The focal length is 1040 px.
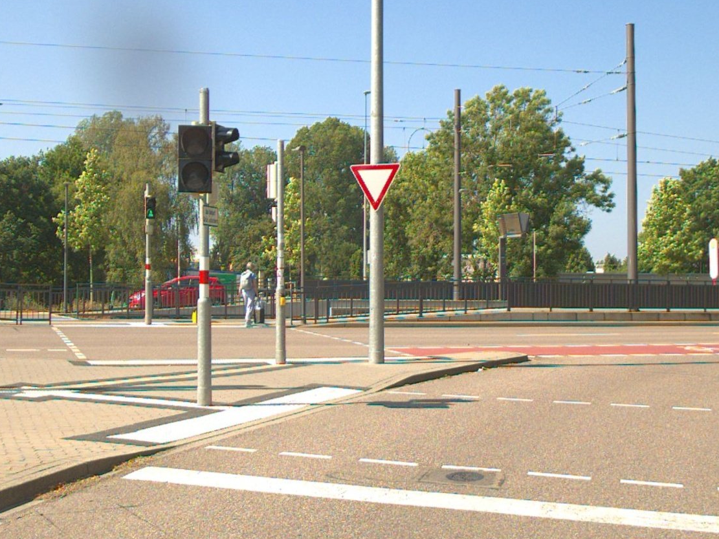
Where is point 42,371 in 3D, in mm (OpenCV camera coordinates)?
(-4590, 1397, 14992)

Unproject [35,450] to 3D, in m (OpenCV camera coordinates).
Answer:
(-2.65, 1.41, 8.47)

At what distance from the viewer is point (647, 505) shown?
7288 millimetres

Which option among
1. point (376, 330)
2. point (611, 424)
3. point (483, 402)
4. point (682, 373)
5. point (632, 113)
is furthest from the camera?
point (632, 113)

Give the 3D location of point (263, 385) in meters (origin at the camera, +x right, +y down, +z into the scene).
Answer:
(-1.31, 1.50, 14.12)

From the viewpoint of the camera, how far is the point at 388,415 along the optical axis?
11.5 metres

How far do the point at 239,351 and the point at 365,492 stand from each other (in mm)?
12123

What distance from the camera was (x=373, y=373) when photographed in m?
15.4

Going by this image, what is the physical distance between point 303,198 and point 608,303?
1233 inches

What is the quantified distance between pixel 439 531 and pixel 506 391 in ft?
25.4

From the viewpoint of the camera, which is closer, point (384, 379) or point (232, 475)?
point (232, 475)

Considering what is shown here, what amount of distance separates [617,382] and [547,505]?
856 centimetres

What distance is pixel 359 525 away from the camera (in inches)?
256

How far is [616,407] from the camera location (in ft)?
41.3

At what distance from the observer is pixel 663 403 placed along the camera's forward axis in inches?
517

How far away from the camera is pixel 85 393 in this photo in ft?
42.4

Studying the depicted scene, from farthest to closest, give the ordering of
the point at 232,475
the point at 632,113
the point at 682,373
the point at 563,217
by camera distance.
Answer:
the point at 563,217
the point at 632,113
the point at 682,373
the point at 232,475

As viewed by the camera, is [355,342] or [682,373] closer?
[682,373]

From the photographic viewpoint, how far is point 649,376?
53.6 ft

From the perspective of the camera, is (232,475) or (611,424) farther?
(611,424)

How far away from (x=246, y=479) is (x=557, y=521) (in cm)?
238

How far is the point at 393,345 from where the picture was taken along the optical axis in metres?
21.3

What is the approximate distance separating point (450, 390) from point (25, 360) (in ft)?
22.4
